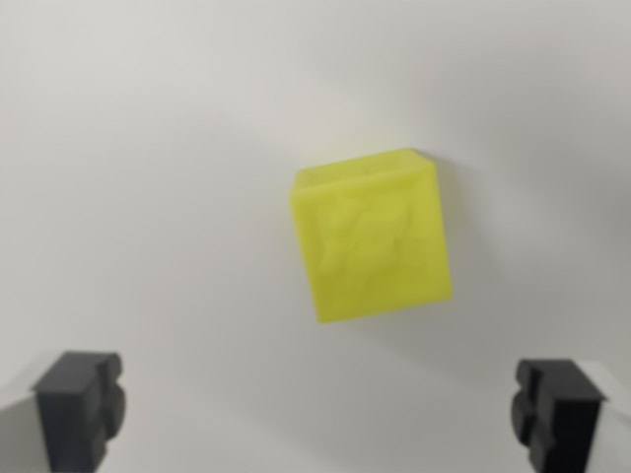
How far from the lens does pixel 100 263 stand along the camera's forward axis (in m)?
0.241

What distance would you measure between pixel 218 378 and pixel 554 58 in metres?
0.219

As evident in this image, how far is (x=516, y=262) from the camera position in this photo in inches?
9.56

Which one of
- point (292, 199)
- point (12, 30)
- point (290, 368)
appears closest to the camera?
point (292, 199)

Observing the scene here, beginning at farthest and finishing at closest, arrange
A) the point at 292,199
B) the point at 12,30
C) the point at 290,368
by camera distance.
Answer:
the point at 290,368 → the point at 12,30 → the point at 292,199

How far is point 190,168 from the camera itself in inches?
9.01

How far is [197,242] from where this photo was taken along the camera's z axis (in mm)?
239

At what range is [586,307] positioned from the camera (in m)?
0.249

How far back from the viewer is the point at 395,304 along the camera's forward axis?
191mm

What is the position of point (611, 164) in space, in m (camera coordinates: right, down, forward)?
(0.132, -0.034, 0.230)

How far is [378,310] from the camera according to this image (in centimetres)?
19.1

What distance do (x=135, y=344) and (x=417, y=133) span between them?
0.172m

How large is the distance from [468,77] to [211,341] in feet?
0.573

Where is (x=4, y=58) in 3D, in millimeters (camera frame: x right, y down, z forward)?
(-137, -77, 215)

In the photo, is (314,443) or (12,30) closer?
(12,30)

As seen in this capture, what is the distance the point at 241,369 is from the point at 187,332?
3.3 cm

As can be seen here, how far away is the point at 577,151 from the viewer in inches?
8.98

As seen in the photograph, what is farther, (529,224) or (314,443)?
(314,443)

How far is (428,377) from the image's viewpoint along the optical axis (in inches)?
10.22

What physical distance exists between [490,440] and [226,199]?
18.9 centimetres

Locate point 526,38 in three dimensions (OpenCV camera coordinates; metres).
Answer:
(0.087, -0.085, 0.215)

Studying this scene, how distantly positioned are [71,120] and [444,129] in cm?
16.6

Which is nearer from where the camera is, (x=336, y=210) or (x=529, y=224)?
(x=336, y=210)
